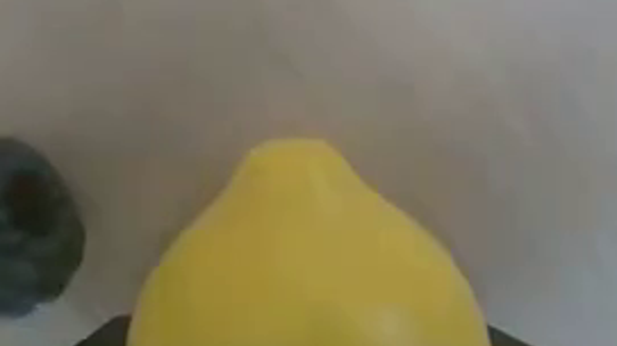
<question>Any idea how far the spot at x=413, y=42 is from the spot at x=299, y=219?
A) 6.3 cm
B) 1.9 cm
C) 3.4 cm
D) 11.4 cm</question>
<answer>C</answer>
<question>Any idea how far the spot at x=226, y=294 is from the spot at x=545, y=287?
A) 2.9 cm
B) 5.9 cm</question>
<answer>B</answer>
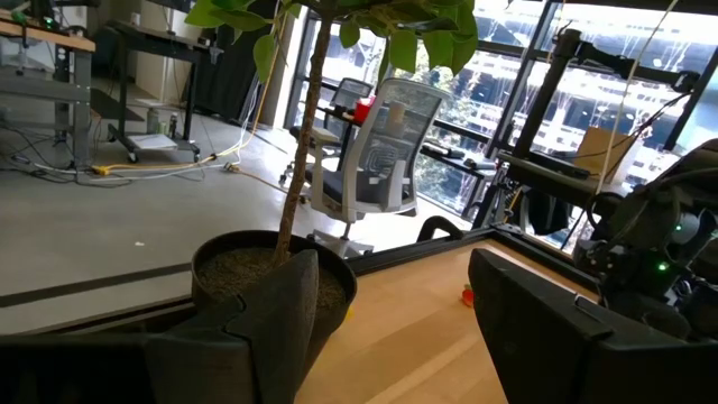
<question>Any idea how far the spot at x=201, y=122 is from the spot at x=511, y=21?
A) 171.0 cm
B) 333.9 cm
C) 87.5 cm</question>
<answer>B</answer>
<question>Any idea how far the spot at x=626, y=154 is from the spot at x=218, y=122?
A) 412.4 cm
B) 702.6 cm
C) 142.1 cm
D) 242.1 cm</question>
<answer>A</answer>
